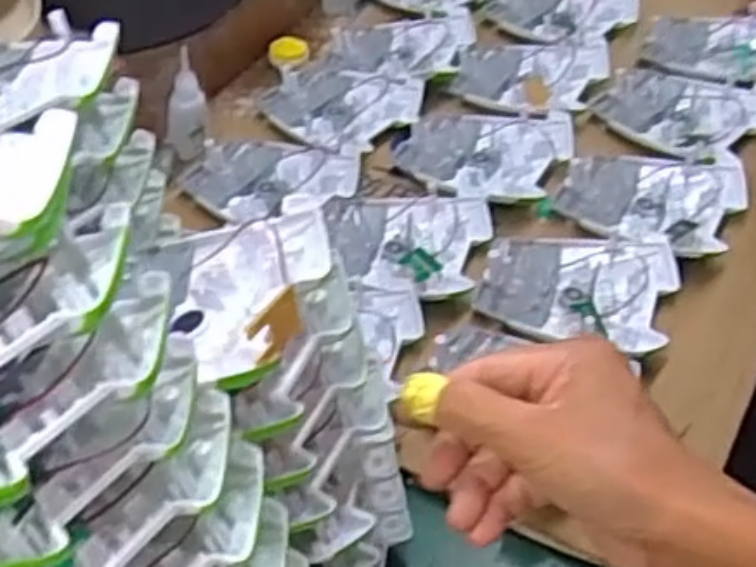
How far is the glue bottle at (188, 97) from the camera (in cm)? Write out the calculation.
Edge pixels: (186, 46), (177, 158)
Actual size ≈ 8.1 cm
Apparent size = √((186 − 177)² + (158 − 46)²) = 112 px
Focal length ≈ 1020 px
Distance from the camera = focal length × actual size / apparent size = 1020 × 8.1 / 112 = 73.8 cm
